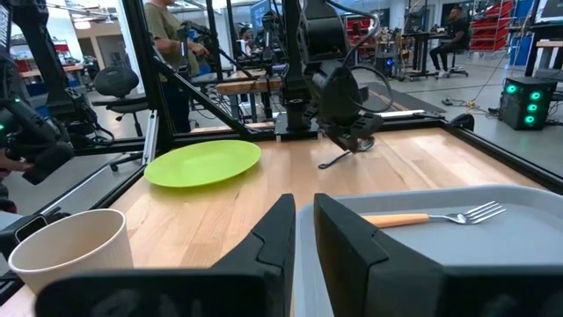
Question: Camera view: the tan cup left or right of the gripper?
Answer: left

Question: The tray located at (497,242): how do the jaws need to move on all three axes to get there in cm?
Answer: 24.2 right, 15.3 down, 17.8 forward

Question: what's the in-plane offset to the orange-handled fork from the tool tip's line
Measure in cm.
Answer: 27.7 right, 14.7 down

Question: What forward distance along the gripper's pointing direction separates the fingertips from the tan cup in cm? Digits only.
Answer: 12.2

Question: Quick one: in the hand's frame, is the tan cup up or down from the tool line, and how far in cm?
Answer: 11.5 down

